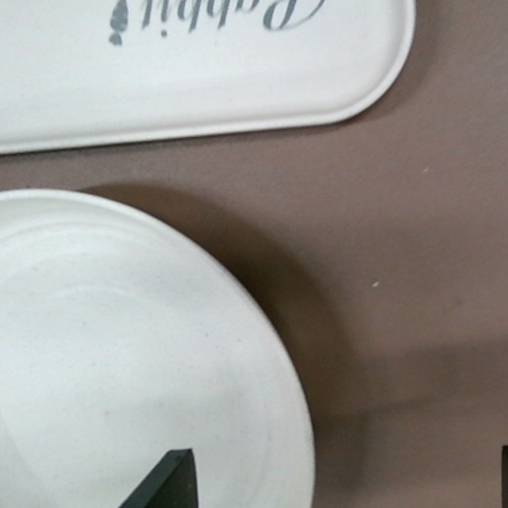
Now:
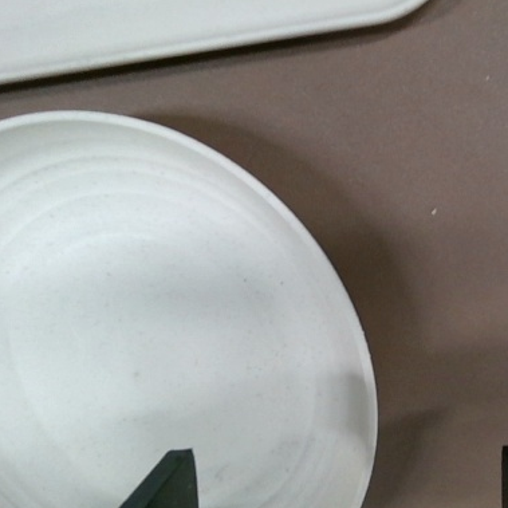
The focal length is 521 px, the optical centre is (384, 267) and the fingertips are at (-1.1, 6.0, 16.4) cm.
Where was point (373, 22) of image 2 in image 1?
[324, 121]
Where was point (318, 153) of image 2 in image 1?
[271, 227]
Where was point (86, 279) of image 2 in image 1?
[64, 325]
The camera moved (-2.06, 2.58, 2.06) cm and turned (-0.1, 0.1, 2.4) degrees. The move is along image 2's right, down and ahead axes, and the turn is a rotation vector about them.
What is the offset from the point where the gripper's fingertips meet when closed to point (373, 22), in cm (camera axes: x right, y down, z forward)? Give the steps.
Match in image 1: (324, 121)
Lens distortion: small
Without the rotation = (324, 121) rotated by (0.1, -0.1, -2.4) degrees = (317, 123)
Disparity in y = 123 - 22 = 101 px
Pixels from centre = 123 - 267 = -144 px
Depth = (focal length * move down - pixels from centre * move ahead) / disparity = (521 * 2.58 - (-144) * 2.06) / 101 = (1344.18 - (-296.64)) / 101 = 1640.82 / 101 = 16.2 cm
Right of the camera = (x - centre x) * depth / focal length = (373 - 384) * 16.2 / 521 = -0.3 cm
Down from the camera = (y - centre y) * depth / focal length = (22 - 267) * 16.2 / 521 = -7.6 cm
From the fingertips = (right, down, depth) - fingertips = (-0.3, -7.6, 16.2) - (-1.1, 6.0, 16.4) = (0.8, -13.6, -0.2) cm
If I closed now, would that point be between the fingertips? no
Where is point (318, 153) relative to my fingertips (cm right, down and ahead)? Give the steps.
Match in image 1: (271, 227)
Lens distortion: small
Without the rotation = (271, 227) rotated by (0.1, -0.1, -2.4) degrees = (268, 231)
Disparity in y = 231 - 153 = 78 px
Pixels from centre = 231 - 267 = -36 px
Depth = (focal length * move down - pixels from centre * move ahead) / disparity = (521 * 2.58 - (-36) * 2.06) / 78 = (1344.18 - (-74.16)) / 78 = 1418.34 / 78 = 18.2 cm
Right of the camera = (x - centre x) * depth / focal length = (318 - 384) * 18.2 / 521 = -2.3 cm
Down from the camera = (y - centre y) * depth / focal length = (153 - 267) * 18.2 / 521 = -4.0 cm
From the fingertips = (right, down, depth) - fingertips = (-2.3, -4.0, 18.2) - (-1.1, 6.0, 16.4) = (-1.2, -10.0, 1.8) cm
If I closed now, would that point be between the fingertips? no
